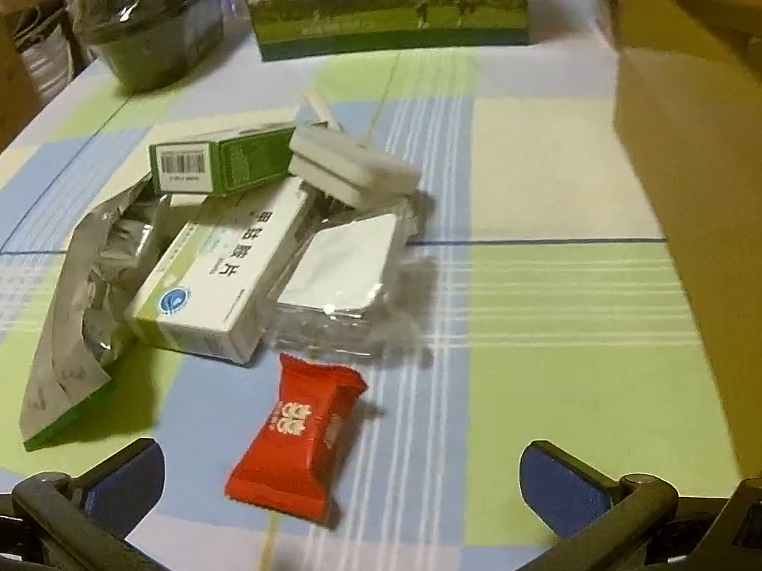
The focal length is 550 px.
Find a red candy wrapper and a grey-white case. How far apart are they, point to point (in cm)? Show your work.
Red candy wrapper: pixel (299, 436), depth ≈ 21.2 cm
Grey-white case: pixel (350, 161), depth ≈ 27.9 cm
Gap across the image ≈ 13.0 cm
Depth gap = 27.9 − 21.2 = 6.7 cm
Straight-line distance = √(gap across the image² + depth gap²) = √(13.0² + 6.7²) = 14.6 cm
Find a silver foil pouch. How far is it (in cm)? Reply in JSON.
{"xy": [78, 319], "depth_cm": 23.5}
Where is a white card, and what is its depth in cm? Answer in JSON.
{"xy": [343, 267], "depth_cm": 25.9}
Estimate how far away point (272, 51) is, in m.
0.516
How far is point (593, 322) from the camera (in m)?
0.252
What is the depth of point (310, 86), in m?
0.469
